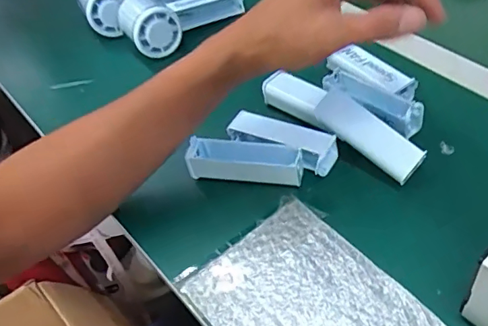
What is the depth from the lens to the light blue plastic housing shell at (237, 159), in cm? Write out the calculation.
Edges: (185, 157), (303, 166)
True size across the view ≈ 10.8 cm
Size in pixels = √((303 − 185)² + (166 − 157)²) = 118 px
Focal length ≈ 470 px
Depth = focal length × true size / size in pixels = 470 × 10.8 / 118 = 43.0 cm
